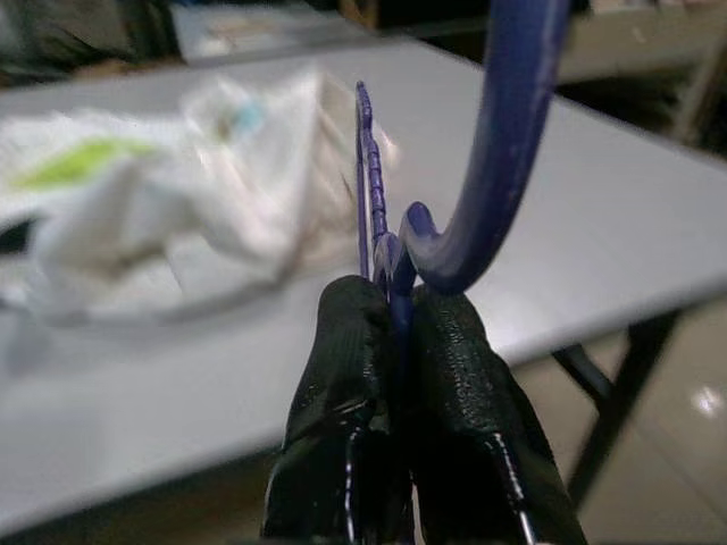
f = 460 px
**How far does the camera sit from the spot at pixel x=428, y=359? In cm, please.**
6.7

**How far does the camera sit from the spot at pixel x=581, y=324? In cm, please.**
24.8

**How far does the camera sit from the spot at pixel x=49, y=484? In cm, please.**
18.8

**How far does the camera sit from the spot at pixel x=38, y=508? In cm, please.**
18.1

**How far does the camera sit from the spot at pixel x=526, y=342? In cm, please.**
23.8

